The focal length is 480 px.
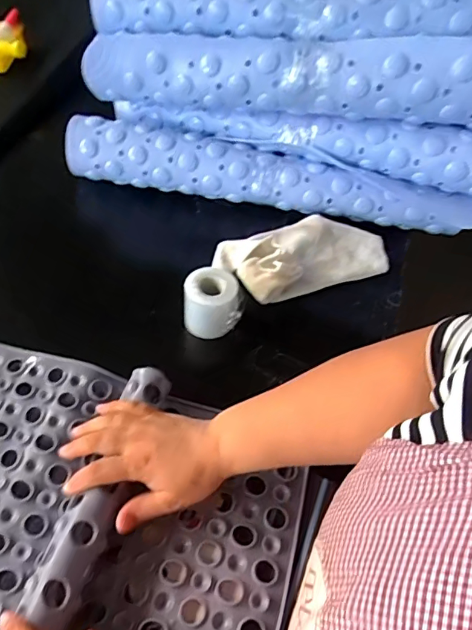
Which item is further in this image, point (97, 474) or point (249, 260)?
point (249, 260)

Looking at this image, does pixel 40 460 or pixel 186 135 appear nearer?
pixel 40 460

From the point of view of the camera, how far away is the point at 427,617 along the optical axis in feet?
0.670

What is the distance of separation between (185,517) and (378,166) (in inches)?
21.94

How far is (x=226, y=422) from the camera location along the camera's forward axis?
0.443m

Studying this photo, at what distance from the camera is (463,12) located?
0.667 metres

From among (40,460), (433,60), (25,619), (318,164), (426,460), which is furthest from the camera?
(318,164)

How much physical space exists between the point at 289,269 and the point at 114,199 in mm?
434

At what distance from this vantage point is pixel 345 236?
75.4 cm

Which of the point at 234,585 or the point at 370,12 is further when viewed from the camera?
the point at 370,12

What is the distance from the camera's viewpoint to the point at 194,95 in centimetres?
72.8

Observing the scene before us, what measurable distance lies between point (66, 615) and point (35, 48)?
114.1 centimetres

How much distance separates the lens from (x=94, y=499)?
42.1 centimetres

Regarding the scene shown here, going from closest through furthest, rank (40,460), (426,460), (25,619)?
1. (426,460)
2. (25,619)
3. (40,460)

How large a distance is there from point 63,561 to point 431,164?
2.197 ft

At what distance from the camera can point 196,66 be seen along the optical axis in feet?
2.306

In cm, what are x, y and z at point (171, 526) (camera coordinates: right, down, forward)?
(-6.5, 21.3, 45.6)

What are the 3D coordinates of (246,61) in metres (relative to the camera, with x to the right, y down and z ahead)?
(0.011, -0.336, 0.688)

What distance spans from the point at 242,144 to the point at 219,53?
0.132 metres

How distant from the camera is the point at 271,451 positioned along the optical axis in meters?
0.422

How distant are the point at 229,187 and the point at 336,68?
213mm

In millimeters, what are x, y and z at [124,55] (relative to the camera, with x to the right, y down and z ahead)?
(-166, -371, 730)

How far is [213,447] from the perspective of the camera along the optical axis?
431mm
